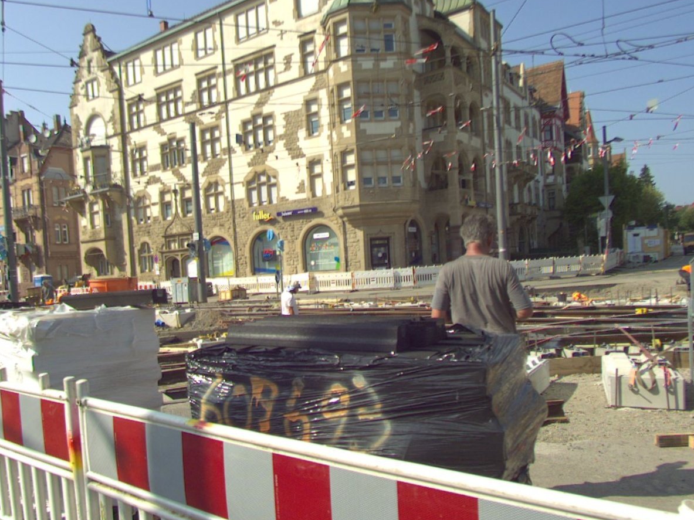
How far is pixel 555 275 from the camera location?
33.2m

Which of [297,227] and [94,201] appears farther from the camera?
[94,201]

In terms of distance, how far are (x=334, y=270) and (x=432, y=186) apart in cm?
897

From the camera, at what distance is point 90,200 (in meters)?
44.9

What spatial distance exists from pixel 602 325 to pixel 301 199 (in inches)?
969

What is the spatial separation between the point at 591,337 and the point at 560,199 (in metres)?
61.9

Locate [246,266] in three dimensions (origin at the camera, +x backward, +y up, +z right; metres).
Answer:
(-38.51, -0.42, -6.69)

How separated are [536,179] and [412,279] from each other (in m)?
33.8

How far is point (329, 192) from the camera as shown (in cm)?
3510

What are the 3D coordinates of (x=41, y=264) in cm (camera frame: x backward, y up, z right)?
(-5078, -35, -2824)

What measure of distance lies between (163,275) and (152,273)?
123 cm

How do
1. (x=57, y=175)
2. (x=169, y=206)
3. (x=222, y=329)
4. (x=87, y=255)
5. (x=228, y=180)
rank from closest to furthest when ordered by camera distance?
(x=222, y=329) < (x=228, y=180) < (x=169, y=206) < (x=87, y=255) < (x=57, y=175)

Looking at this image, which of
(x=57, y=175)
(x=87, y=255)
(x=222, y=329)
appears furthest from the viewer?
(x=57, y=175)

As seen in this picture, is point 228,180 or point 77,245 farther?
point 77,245

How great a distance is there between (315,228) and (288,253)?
235 centimetres

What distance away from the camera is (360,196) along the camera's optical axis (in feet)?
109

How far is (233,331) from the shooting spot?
1448 centimetres

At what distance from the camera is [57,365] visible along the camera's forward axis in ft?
33.9

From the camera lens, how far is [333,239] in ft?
118

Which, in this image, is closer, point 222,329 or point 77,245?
point 222,329

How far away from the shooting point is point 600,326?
1232 cm

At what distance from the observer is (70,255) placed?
52.8 meters

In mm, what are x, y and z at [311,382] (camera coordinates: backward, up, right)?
(-10435, -2132, -643)
